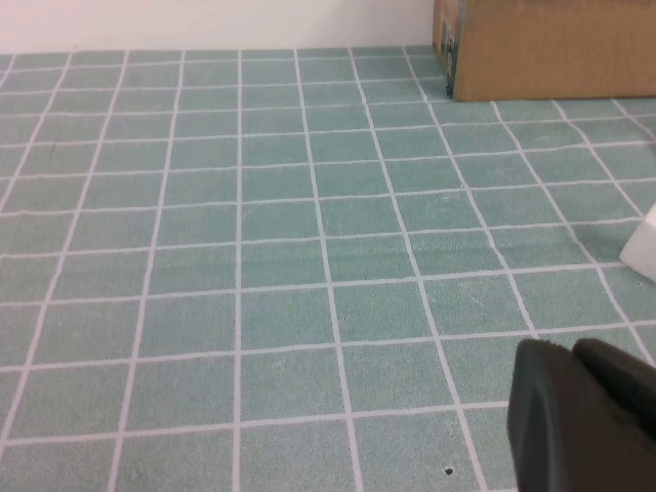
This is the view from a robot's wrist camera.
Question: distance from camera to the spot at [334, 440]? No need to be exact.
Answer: about 27 cm

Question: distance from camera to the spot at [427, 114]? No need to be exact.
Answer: about 49 cm

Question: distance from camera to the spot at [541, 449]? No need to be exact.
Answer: about 9 cm

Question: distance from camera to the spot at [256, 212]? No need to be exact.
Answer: about 40 cm

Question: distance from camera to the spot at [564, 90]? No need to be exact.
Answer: about 49 cm

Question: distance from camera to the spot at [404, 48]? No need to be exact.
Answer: about 58 cm

